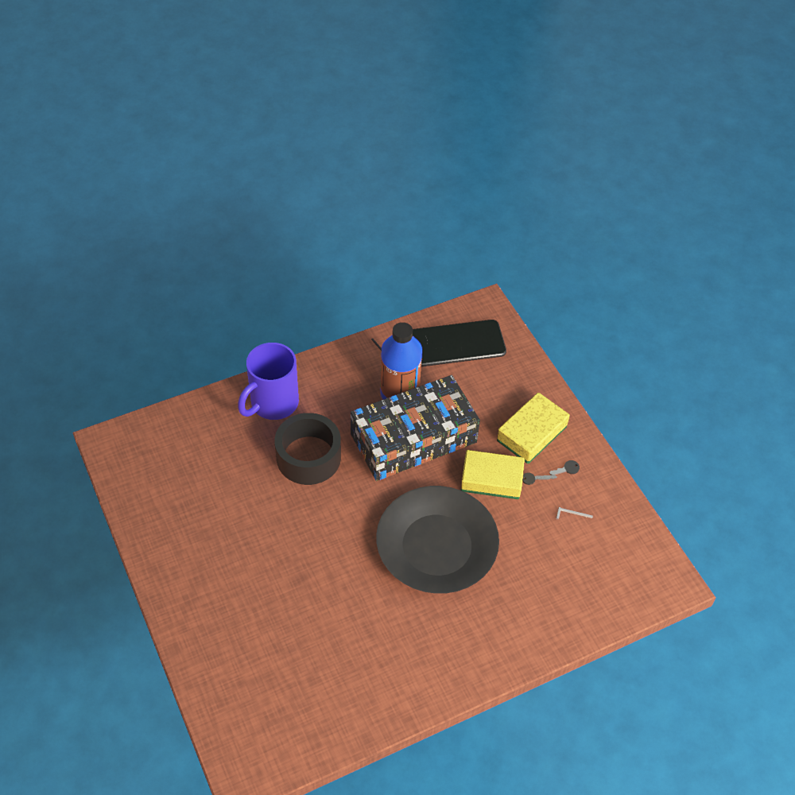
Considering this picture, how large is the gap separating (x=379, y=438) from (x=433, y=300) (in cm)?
125.7

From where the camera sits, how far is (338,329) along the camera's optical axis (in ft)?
9.536

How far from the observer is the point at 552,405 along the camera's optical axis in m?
1.834

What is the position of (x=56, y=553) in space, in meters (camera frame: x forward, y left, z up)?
(2.524, 0.721, -0.331)

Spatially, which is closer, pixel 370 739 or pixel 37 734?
pixel 370 739

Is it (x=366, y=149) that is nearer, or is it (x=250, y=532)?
(x=250, y=532)

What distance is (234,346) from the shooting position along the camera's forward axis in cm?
286.7

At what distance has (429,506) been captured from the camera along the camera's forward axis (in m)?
1.749

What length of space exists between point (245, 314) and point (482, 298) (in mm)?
1059

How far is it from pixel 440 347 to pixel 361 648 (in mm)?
535

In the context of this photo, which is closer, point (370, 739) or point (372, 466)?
point (370, 739)

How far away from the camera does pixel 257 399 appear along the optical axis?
1.815 metres

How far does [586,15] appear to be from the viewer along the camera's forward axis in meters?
3.672

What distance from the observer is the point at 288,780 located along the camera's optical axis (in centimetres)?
151.5

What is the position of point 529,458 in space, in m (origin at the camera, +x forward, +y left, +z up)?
(1.796, -0.198, -0.092)

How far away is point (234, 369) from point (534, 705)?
1.054 m

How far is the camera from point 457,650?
1.626m
